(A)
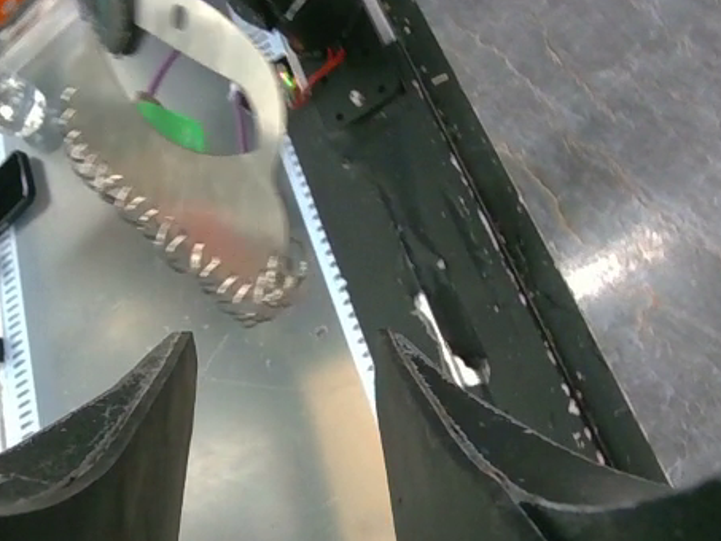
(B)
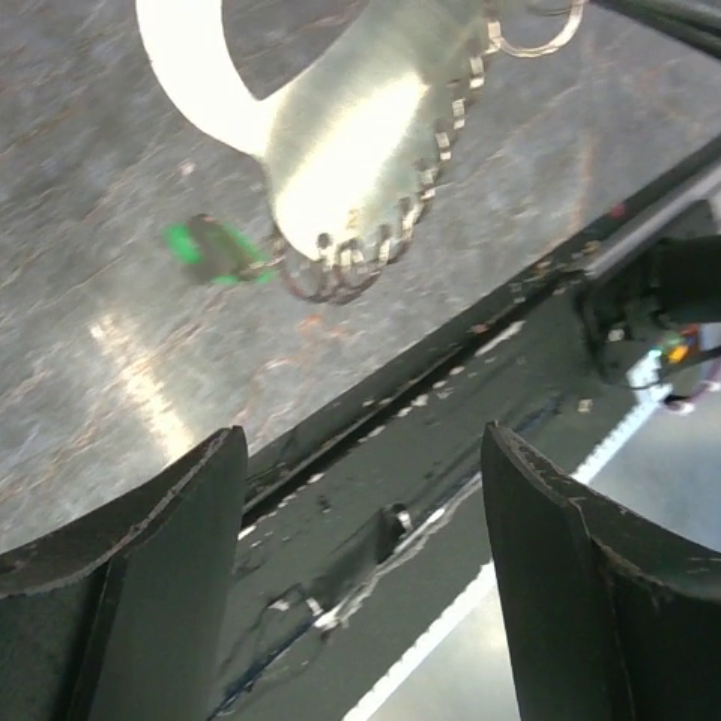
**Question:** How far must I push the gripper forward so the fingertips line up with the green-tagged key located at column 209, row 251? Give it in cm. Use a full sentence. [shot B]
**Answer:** Measured along the approach axis, the fingertips are short of the green-tagged key located at column 209, row 251 by 13.5cm.

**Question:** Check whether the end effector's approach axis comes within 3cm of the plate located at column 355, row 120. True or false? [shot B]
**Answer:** false

